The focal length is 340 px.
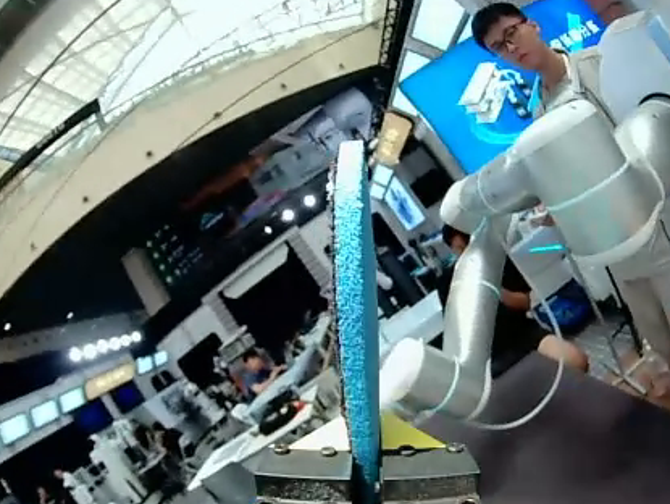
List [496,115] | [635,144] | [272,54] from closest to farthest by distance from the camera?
[635,144]
[496,115]
[272,54]

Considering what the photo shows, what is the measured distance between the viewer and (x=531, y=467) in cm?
49.4

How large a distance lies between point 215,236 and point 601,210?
23.030ft

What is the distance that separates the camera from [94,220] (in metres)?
5.062

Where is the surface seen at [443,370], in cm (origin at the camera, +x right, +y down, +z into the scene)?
(16.3, 18.0, 47.9)

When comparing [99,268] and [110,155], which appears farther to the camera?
[99,268]

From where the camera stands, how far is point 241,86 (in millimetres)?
5263

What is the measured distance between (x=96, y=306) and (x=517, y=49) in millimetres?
7488

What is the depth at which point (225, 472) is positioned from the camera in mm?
1674

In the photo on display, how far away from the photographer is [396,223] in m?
6.414

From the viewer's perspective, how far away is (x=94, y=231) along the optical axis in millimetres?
5216

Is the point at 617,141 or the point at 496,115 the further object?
the point at 496,115

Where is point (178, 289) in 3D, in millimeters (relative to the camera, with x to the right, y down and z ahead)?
(-3339, 738, 6693)

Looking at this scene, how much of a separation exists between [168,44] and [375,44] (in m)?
3.665

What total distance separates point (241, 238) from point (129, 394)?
12.912 feet

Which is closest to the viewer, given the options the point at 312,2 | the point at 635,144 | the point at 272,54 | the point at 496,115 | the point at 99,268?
the point at 635,144

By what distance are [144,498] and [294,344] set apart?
3830mm

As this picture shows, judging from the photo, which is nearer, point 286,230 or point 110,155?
point 110,155

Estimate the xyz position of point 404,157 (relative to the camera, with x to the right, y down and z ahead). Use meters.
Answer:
(1.228, -1.734, 5.975)

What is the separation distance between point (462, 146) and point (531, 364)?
886 millimetres

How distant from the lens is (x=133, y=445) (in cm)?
435.1

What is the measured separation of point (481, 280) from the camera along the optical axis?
22.00 inches

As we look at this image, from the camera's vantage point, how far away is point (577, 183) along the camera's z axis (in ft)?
0.915
